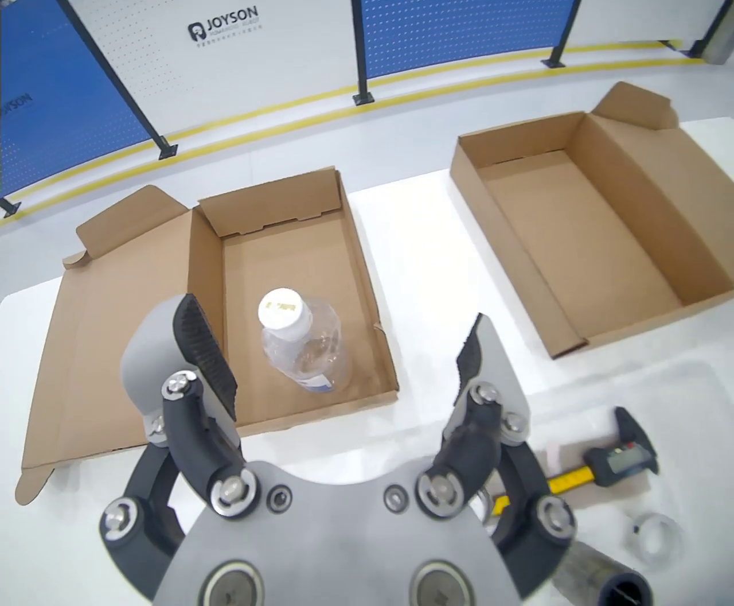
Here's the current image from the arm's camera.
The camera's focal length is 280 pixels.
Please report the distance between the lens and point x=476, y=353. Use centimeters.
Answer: 10.3
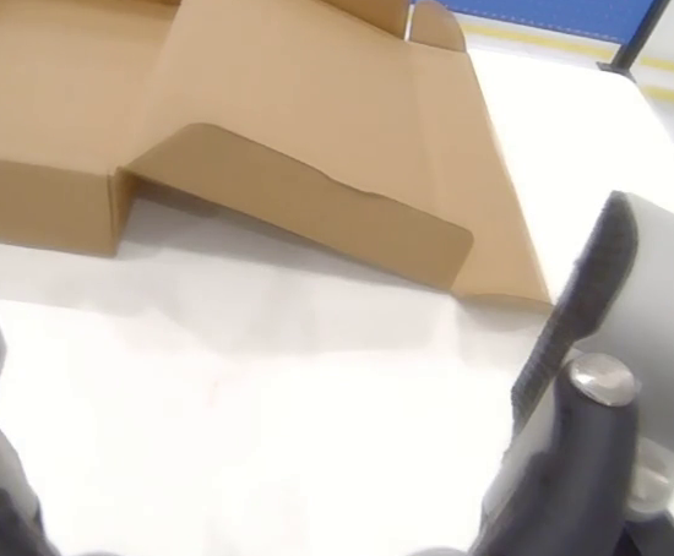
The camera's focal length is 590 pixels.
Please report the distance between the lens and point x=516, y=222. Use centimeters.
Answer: 42.4
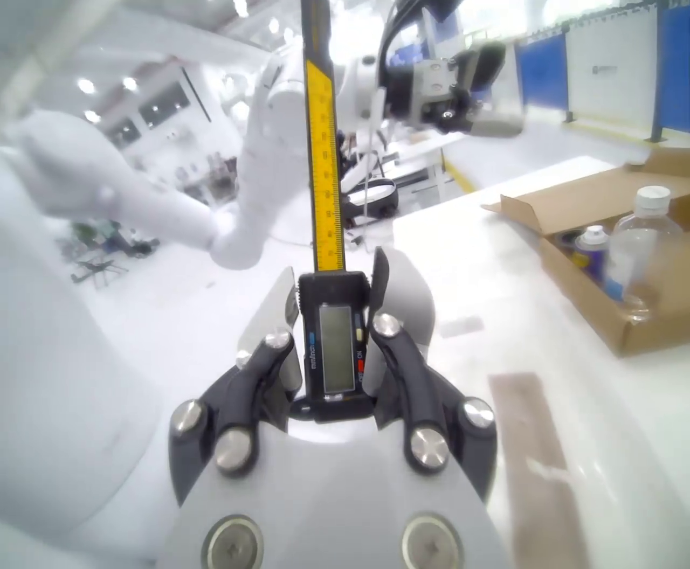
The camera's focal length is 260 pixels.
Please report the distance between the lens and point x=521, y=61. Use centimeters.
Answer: 377.3
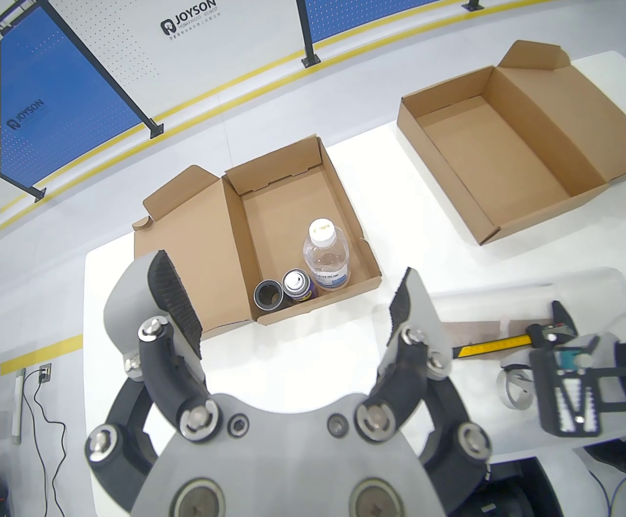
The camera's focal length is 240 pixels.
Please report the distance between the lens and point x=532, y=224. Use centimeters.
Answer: 37.5
